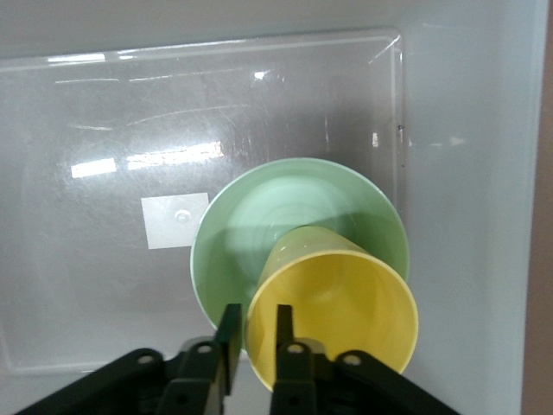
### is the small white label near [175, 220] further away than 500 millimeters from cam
No

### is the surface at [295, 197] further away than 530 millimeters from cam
No

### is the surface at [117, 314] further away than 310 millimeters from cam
No

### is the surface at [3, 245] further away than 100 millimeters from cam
Yes

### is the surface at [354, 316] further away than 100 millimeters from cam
Yes

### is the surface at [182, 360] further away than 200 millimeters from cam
No

